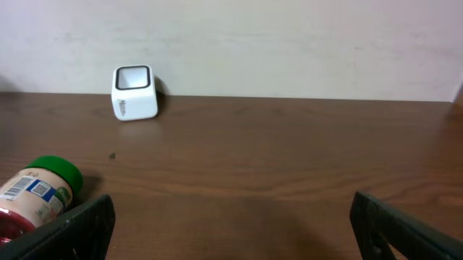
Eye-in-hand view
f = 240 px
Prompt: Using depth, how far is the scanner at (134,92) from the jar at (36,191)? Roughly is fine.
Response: Around 11 inches

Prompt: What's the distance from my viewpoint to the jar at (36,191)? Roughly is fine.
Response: Around 10 inches

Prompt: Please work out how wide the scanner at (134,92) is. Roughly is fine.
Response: Around 3 inches

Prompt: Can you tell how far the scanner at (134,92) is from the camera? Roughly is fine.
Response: Around 19 inches

